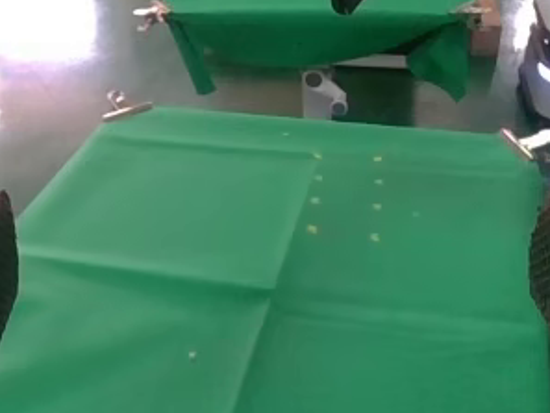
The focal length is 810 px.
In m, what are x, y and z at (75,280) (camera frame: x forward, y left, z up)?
(0.842, 0.212, -0.078)

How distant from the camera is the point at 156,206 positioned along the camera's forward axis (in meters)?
0.952

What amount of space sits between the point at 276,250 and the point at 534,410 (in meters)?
0.306

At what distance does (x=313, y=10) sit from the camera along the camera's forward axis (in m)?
1.486

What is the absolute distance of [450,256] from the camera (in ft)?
2.916

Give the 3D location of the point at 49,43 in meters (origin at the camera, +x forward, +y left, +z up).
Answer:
(3.046, 0.877, 0.632)

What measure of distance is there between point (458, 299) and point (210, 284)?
0.832ft

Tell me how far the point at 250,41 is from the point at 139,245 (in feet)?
2.447

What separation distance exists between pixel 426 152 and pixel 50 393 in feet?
1.881

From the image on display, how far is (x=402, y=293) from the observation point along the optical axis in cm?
84.0

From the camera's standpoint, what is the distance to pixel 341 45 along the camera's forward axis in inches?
59.64

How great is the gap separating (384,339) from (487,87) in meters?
2.007

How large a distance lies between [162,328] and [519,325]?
0.349m

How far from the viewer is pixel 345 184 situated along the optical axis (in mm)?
998

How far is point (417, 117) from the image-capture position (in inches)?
96.43

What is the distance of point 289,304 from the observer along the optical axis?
822mm

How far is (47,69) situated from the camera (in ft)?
9.365

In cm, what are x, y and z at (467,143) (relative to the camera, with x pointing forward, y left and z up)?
(107.5, -25.1, 8.4)
